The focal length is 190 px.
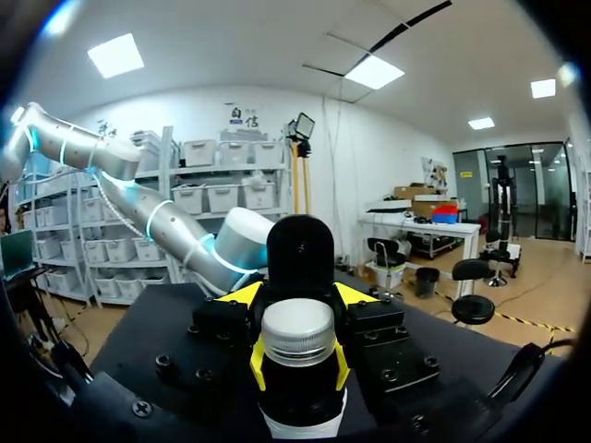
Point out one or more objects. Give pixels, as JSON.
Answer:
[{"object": "silver cap", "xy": [297, 332]}]

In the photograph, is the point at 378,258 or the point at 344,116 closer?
the point at 378,258

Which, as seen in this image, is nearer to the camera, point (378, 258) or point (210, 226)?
point (378, 258)

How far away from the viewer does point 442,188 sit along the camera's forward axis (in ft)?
12.29

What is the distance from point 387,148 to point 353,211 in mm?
1371

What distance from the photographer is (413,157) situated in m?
3.28

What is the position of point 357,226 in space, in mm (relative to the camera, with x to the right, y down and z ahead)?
(843, 126, 2762)

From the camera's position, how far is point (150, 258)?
4.317ft

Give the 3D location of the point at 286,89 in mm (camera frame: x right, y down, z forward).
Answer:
(-186, -1792, 2279)

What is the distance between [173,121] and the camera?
5.844ft

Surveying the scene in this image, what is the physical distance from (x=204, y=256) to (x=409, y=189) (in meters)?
3.15

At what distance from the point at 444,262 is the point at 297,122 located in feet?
9.17

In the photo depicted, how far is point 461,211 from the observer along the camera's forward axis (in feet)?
9.63

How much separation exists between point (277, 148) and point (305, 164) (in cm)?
38.0

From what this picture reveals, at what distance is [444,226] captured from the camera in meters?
1.41

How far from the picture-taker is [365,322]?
70 mm

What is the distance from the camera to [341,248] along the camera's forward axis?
105.71 inches

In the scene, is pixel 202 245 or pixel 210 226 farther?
pixel 210 226
